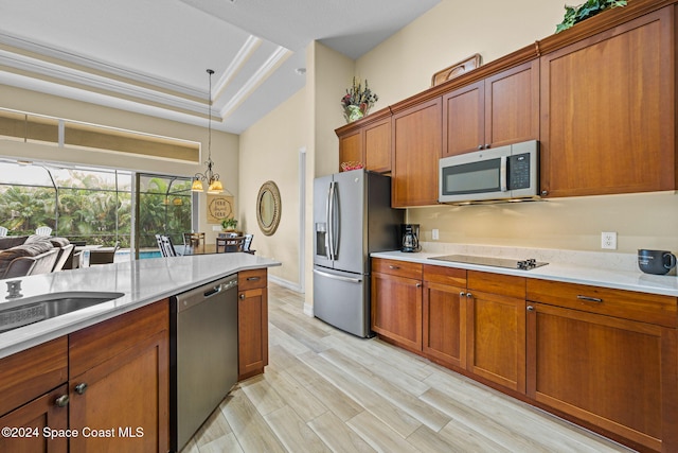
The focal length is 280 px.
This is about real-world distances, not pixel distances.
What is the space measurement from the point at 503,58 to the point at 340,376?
2.75 m

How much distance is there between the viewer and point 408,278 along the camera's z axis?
8.37ft

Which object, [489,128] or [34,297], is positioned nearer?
[34,297]

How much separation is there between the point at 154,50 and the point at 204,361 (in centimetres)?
471

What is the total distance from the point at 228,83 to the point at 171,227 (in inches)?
137

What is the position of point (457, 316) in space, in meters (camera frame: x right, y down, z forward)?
(0.92, 0.70, 2.19)

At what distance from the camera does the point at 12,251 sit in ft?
9.06

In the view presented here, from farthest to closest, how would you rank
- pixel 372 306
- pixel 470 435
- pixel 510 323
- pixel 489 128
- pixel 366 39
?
pixel 366 39 > pixel 372 306 > pixel 489 128 > pixel 510 323 > pixel 470 435

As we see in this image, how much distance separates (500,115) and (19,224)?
290 inches

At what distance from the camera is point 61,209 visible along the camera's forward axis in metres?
5.24

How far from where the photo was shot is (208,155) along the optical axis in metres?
6.72

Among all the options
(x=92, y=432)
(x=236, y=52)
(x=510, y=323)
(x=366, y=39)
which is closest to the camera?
(x=92, y=432)

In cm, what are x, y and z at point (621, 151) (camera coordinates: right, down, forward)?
(169, -45, 167)

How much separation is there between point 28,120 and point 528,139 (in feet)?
24.1

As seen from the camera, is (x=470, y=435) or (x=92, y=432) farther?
(x=470, y=435)

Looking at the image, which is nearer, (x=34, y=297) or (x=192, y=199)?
(x=34, y=297)

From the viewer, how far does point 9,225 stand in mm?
4785

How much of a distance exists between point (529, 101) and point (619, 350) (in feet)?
5.49

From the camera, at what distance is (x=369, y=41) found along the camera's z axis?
362 centimetres

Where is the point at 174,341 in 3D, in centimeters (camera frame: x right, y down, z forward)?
(-81, 56, 137)

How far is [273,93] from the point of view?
498 centimetres

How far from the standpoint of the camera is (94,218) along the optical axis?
557 centimetres

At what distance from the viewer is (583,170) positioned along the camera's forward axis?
71.2 inches
